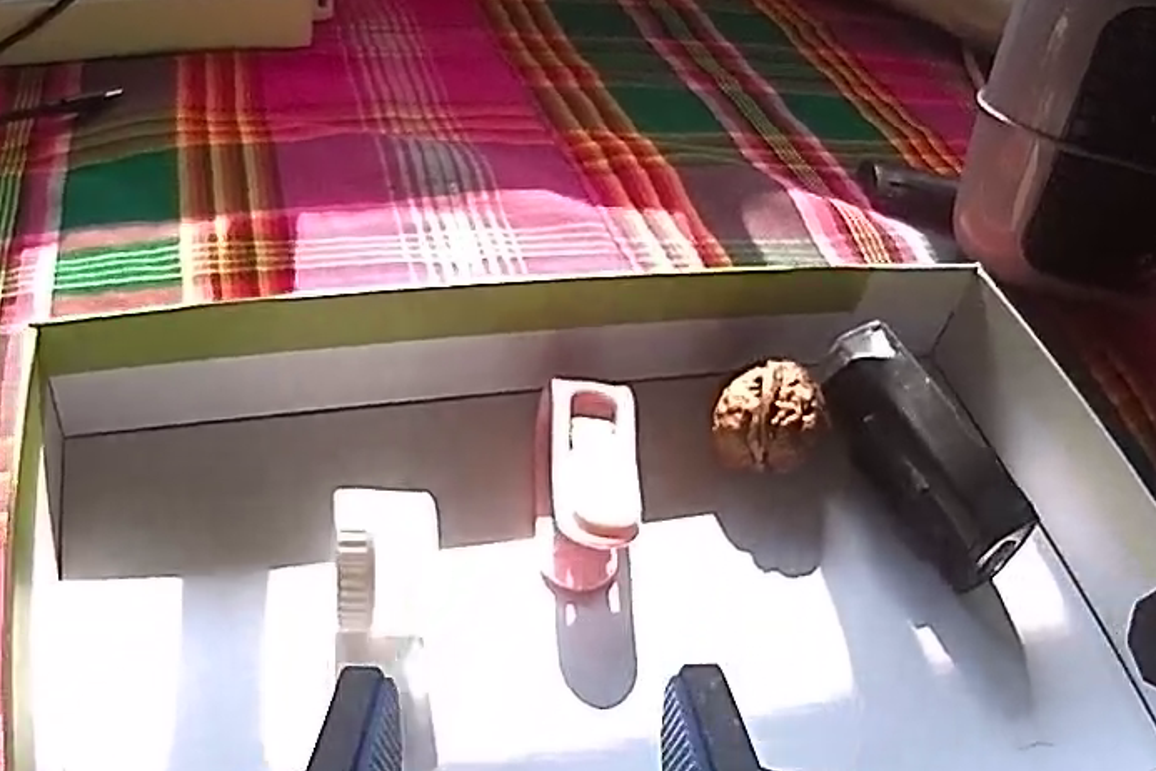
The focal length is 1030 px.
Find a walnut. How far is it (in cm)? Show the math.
Pixel: (768, 419)
Endpoints: (711, 439), (821, 398)
Span in the image = sqrt((821 - 711)**2 + (439 - 398)**2) = 117 px
True span ~ 2.8 cm
Distance from the camera = focal length * true span / span in the image = 1030 * 2.8 / 117 = 24.6 cm
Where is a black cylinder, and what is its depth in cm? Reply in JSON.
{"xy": [931, 478], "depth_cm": 22.3}
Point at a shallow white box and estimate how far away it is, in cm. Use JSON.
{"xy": [881, 770], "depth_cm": 19.4}
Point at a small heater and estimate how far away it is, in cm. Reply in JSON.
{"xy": [1140, 102], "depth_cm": 25.8}
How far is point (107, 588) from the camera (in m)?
0.195
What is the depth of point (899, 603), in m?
0.224
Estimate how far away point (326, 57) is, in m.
0.357
